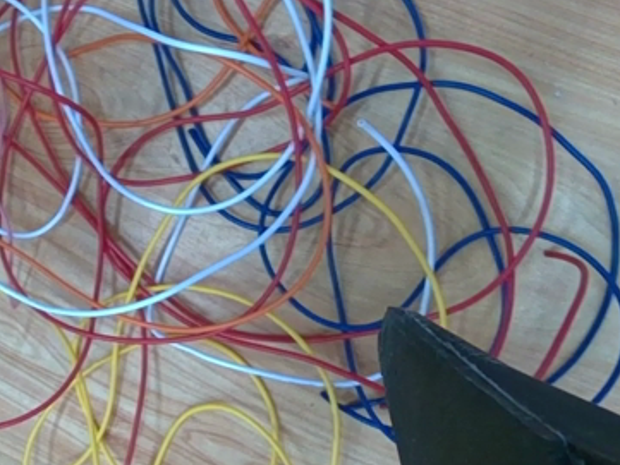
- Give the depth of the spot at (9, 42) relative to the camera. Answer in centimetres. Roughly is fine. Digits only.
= 24
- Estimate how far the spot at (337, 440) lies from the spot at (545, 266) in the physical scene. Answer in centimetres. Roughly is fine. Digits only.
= 8
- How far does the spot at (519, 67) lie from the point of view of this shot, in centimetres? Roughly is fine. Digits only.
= 22
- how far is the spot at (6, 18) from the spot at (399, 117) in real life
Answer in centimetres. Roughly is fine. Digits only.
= 14
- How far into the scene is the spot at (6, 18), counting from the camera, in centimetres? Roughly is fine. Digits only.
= 24
